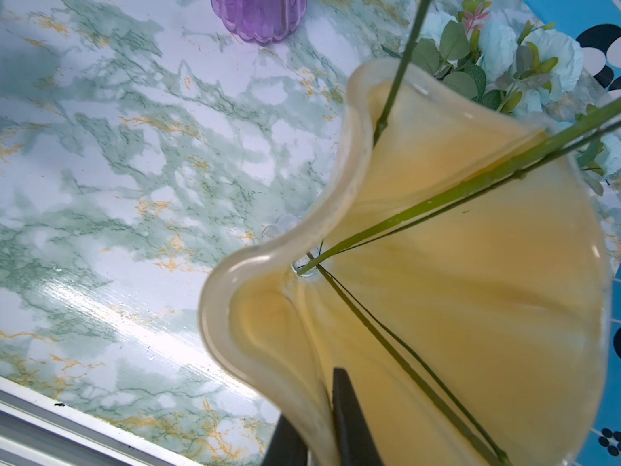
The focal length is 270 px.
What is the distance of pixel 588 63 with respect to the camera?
1.359 feet

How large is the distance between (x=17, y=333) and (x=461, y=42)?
0.52 m

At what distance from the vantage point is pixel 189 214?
0.29m

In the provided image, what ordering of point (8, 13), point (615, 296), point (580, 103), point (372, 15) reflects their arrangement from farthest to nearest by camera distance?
point (615, 296) > point (580, 103) > point (372, 15) > point (8, 13)

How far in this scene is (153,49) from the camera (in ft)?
0.94

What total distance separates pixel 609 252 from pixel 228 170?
2.077 ft

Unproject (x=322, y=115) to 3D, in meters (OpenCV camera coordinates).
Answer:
(0.015, -0.136, 0.333)

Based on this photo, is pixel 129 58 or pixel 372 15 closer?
pixel 129 58

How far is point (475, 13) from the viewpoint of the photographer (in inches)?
13.37

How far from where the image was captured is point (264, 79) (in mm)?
315

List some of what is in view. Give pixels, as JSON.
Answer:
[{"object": "amber fluted vase", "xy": [455, 287]}]

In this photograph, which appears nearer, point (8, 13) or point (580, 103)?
point (8, 13)

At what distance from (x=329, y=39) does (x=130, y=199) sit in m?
0.29

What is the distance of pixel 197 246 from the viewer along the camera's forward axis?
29.7 centimetres

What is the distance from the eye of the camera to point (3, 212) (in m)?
0.26

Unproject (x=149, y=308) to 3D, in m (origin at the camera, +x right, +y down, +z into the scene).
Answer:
(-0.168, 0.074, 0.286)

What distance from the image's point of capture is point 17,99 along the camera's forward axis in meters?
0.26

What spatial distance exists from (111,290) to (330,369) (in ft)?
0.81
